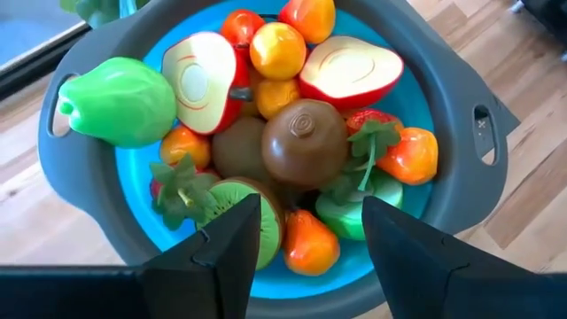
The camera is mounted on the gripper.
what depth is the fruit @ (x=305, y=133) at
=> About 5.6 inches.
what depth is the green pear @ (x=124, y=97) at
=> About 5.4 inches.
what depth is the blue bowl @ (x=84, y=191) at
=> About 5.6 inches.
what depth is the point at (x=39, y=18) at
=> About 15.7 inches.
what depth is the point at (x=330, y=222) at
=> About 6.5 inches.
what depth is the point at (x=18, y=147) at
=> About 13.7 inches.
